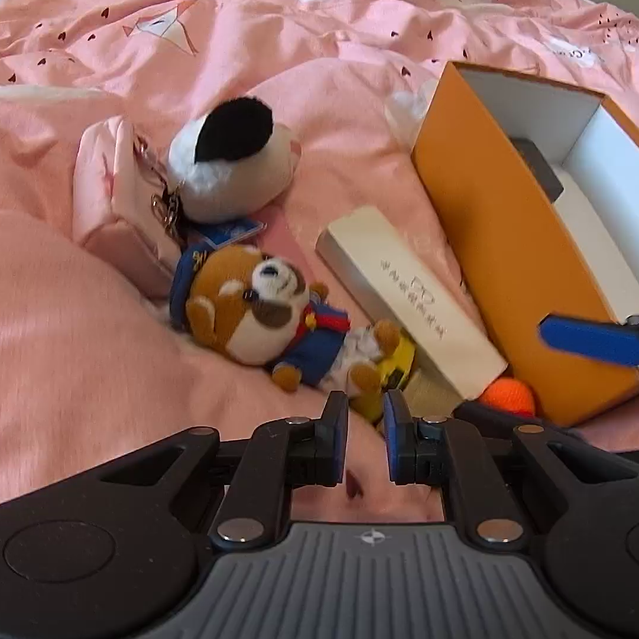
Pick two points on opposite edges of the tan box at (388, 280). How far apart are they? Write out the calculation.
Real size ≈ 15.5 cm
Endpoints: (337, 220), (482, 391)
Apparent size = √((482 − 337)² + (391 − 220)²) = 224 px
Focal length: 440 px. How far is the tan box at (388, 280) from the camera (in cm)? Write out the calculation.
Distance = focal length × real size ÷ apparent size = 440 × 15.5 ÷ 224 = 30.4 cm
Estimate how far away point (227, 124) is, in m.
0.23
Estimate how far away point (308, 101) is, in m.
0.37
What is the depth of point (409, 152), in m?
0.42
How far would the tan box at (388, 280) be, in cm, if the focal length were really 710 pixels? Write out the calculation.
Distance = focal length × real size ÷ apparent size = 710 × 15.5 ÷ 224 = 49.1 cm
